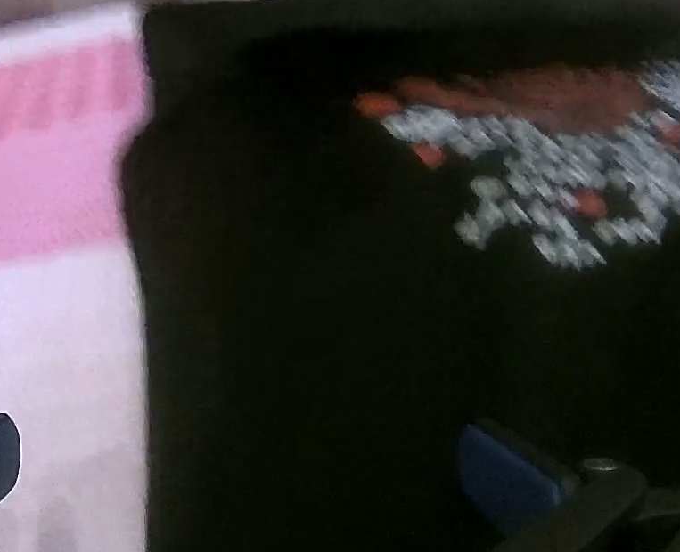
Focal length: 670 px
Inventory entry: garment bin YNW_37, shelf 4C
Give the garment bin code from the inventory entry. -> YNW_37
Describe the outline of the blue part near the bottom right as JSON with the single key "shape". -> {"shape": "roughly rectangular"}
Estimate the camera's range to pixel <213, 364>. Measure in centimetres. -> By my estimate, pixel <213, 364> is 20.0 centimetres from the camera.
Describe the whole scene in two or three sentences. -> A large black piece of what looks like fabric fills most of the view, with a white and red print in the upper right. A white and pink item runs along the left side. Part of the gripper, with a blue pad, shows at the bottom right.
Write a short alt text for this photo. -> A blurry close-up of dark fabric with a printed design, next to a paler item at the left.
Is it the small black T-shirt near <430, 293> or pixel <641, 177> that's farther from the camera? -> Looking at the small black T-shirt near <430, 293> and pixel <641, 177>, the one further back is pixel <641, 177>.
